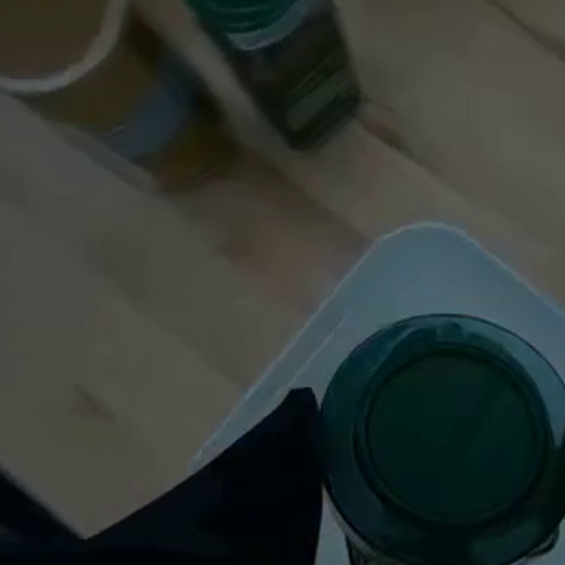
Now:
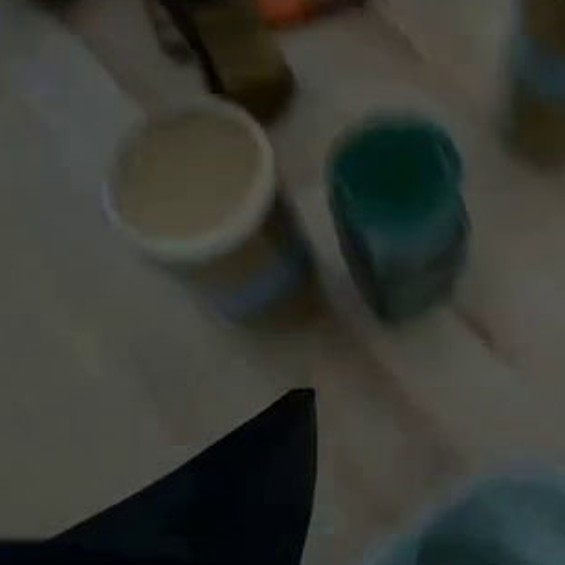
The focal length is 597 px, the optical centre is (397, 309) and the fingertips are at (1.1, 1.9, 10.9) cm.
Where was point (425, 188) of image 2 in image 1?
out of view
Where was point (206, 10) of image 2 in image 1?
out of view
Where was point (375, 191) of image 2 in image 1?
[237, 0]
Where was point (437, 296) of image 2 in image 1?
[342, 113]
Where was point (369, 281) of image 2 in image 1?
[265, 102]
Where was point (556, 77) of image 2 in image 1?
out of view
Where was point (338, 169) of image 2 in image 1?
out of view
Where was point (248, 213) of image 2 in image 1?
[104, 32]
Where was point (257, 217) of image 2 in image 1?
[115, 35]
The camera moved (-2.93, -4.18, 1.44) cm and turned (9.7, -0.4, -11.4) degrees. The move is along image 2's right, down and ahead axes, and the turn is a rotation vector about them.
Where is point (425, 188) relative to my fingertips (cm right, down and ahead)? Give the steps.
In image 1: out of view, so can't triangulate
Estimated depth ≈ 19.1 cm
Right of the camera = (x − centre x) × depth ÷ focal length = (425 − 397) × 19.1 ÷ 597 = 0.9 cm
Down from the camera = (y − centre y) × depth ÷ focal length = (188 − 309) × 19.1 ÷ 597 = -3.9 cm
Offset = (right, down, depth) − fingertips = (0.9, -3.9, 19.1) − (1.1, 1.9, 10.9) = (-0.2, -5.8, 8.2) cm
Would closing now pinch that exact spot? no
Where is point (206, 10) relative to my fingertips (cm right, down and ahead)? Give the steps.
In image 1: out of view, so can't triangulate
Estimated depth ≈ 24.0 cm
Right of the camera = (x − centre x) × depth ÷ focal length = (206 − 397) × 24.0 ÷ 597 = -7.7 cm
Down from the camera = (y − centre y) × depth ÷ focal length = (10 − 309) × 24.0 ÷ 597 = -12.0 cm
Offset = (right, down, depth) − fingertips = (-7.7, -12.0, 24.0) − (1.1, 1.9, 10.9) = (-8.8, -13.9, 13.1) cm
Would closing now pinch that exact spot? no
